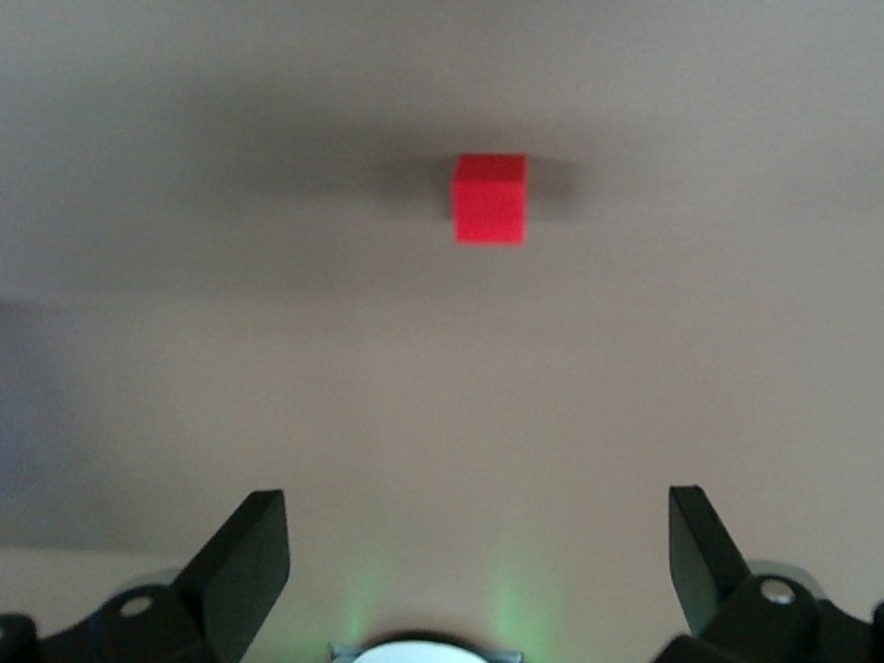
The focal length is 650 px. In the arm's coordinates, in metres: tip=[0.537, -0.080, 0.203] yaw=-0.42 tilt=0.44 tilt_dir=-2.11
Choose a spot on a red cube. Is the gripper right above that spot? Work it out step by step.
Red cube: pixel (489, 181)
Spot straight below the gripper: (515, 194)
Offset right in the picture ≈ -0.013 m
Offset up in the picture ≈ 0.005 m
Picture right, in the arm's axes = (cos(yaw), sin(yaw)) = (cos(-0.42), sin(-0.42)) = (0.913, -0.408)
Picture up, in the arm's axes = (-sin(yaw), cos(yaw)) = (0.408, 0.913)
Move = offset right * picture right + offset up * picture up = -0.013 * (0.913, -0.408) + 0.005 * (0.408, 0.913) = (-0.010, 0.010) m
Target = tip + move = (0.537, -0.080) + (-0.010, 0.010) = (0.527, -0.070) m
Distance to move = sqrt((-0.010)^2 + 0.010^2) = 0.014 m
Lined up (within 0.02 m)? 0.014 < 0.02, so yes
